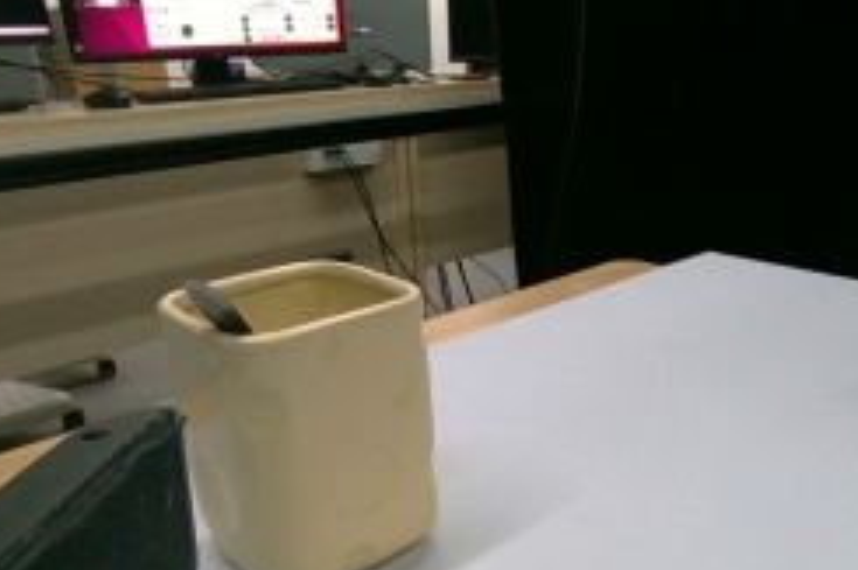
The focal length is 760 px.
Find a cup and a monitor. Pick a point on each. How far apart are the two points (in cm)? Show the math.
Cup: pixel (306, 393), depth ≈ 25.1 cm
Monitor: pixel (201, 15), depth ≈ 166.6 cm
Difference in the image plane ≈ 97.5 cm
Depth difference = 166.6 - 25.1 = 141.5 cm
Straight-line distance = sqrt(difference in the image plane^2 + depth difference^2) = sqrt(97.5^2 + 141.5^2) = 171.8 cm
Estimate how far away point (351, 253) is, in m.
1.708
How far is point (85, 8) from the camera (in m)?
1.560
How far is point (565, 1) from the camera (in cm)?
146.5
